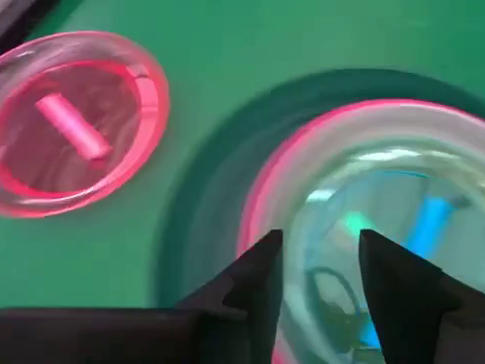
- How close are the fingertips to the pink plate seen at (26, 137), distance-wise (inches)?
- 11 inches
